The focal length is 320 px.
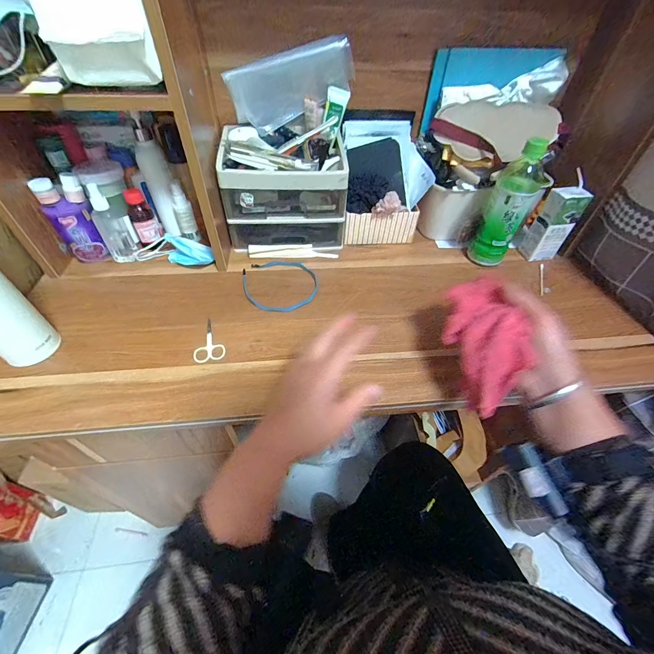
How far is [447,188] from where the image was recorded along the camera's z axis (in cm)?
59.7

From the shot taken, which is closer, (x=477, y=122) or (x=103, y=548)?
(x=477, y=122)

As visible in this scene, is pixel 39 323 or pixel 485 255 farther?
pixel 485 255

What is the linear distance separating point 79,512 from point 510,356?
1195mm

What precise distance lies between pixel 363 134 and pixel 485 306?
0.427 m

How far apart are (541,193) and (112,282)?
0.811 meters

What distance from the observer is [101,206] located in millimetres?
512

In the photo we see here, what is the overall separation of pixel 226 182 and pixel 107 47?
0.205m

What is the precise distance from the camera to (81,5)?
0.317 metres

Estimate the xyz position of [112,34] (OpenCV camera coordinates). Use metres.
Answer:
(-0.219, -0.299, 0.325)

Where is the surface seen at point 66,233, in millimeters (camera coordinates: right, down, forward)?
(-438, -156, 534)

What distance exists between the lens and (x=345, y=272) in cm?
58.7

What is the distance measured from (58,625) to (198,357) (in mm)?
964

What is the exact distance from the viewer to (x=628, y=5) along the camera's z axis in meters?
0.479

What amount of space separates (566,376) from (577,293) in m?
0.340

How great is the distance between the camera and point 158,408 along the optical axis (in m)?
0.397

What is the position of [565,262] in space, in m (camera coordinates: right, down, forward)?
(0.457, -0.123, 0.609)

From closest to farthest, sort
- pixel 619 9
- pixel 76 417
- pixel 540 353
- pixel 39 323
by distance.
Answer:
1. pixel 540 353
2. pixel 76 417
3. pixel 39 323
4. pixel 619 9

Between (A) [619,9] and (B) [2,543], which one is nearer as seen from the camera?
(A) [619,9]

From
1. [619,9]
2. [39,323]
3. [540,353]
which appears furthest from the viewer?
[619,9]

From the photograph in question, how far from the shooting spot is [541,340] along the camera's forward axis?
0.333 m

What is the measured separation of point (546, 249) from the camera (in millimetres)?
612

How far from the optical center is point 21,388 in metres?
0.402
